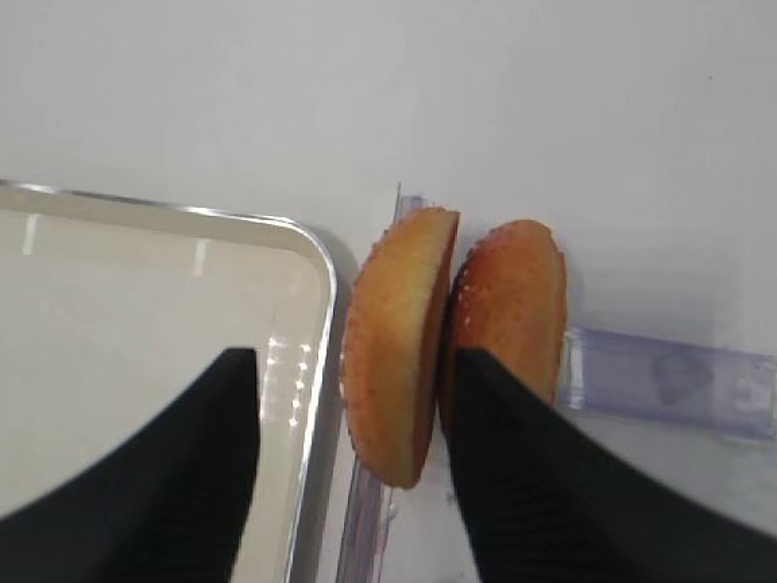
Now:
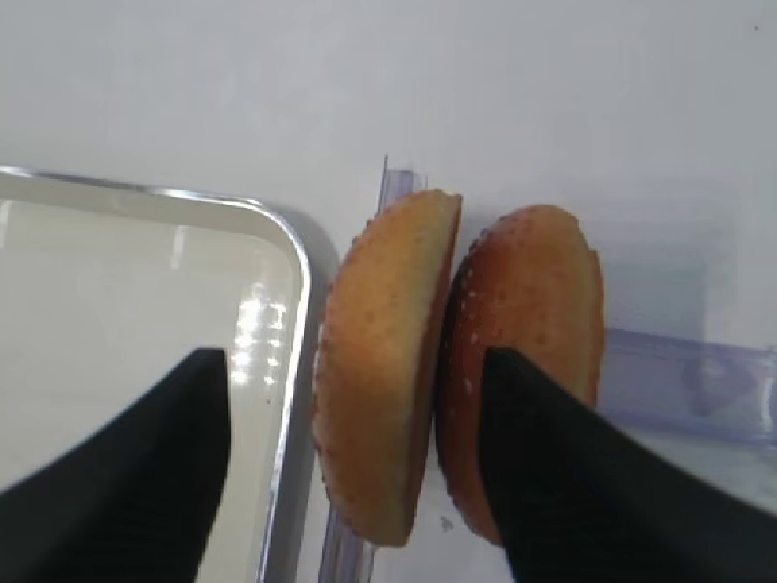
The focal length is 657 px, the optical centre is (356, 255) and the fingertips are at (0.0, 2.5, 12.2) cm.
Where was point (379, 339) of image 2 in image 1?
[392, 314]
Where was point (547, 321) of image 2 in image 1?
[521, 304]
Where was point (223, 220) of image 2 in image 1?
[260, 237]
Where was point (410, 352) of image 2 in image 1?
[416, 325]
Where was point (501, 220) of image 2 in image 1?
[491, 232]
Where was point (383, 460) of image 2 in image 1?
[396, 408]
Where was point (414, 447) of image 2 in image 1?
[421, 397]
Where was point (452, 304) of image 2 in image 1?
[452, 296]
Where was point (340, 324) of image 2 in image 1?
[363, 305]
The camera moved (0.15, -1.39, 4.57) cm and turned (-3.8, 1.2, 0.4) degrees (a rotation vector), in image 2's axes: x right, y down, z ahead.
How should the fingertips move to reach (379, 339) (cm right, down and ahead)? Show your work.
Match in image 1: (392, 314)
Lens distortion: small
Corrected for the turn = (392, 314) rotated by (3.8, -1.2, -0.4) degrees = (378, 270)
Parallax in y = 270 - 339 = -69 px
Pixels from centre = 270 - 255 = 15 px
Depth = (focal length * move down - pixels from centre * move ahead) / parallax = (657 * (-1.39) - 15 * 4.57) / (-69) = (-913.23 - 68.55) / (-69) = -981.78 / (-69) = 14.2 cm
Right of the camera = (x - centre x) * depth / focal length = (379 - 356) * 14.2 / 657 = 0.5 cm
Down from the camera = (y - centre y) * depth / focal length = (339 - 255) * 14.2 / 657 = 1.8 cm
From the fingertips = (right, down, depth) - fingertips = (0.5, 1.8, 14.2) - (0.0, 2.5, 12.2) = (0.5, -0.7, 2.0) cm
Would closing now pinch that exact spot? no
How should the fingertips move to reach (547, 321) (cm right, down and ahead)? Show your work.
Match in image 1: (521, 304)
Lens distortion: small
Corrected for the turn = (521, 304) rotated by (3.8, -1.2, -0.4) degrees = (506, 259)
Parallax in y = 259 - 321 = -62 px
Pixels from centre = 259 - 255 = 4 px
Depth = (focal length * move down - pixels from centre * move ahead) / parallax = (657 * (-1.39) - 4 * 4.57) / (-62) = (-913.23 - 18.28) / (-62) = -931.51 / (-62) = 15.0 cm
Right of the camera = (x - centre x) * depth / focal length = (547 - 356) * 15.0 / 657 = 4.4 cm
Down from the camera = (y - centre y) * depth / focal length = (321 - 255) * 15.0 / 657 = 1.5 cm
From the fingertips = (right, down, depth) - fingertips = (4.4, 1.5, 15.0) - (0.0, 2.5, 12.2) = (4.4, -1.0, 2.8) cm
Would closing now pinch that exact spot? no
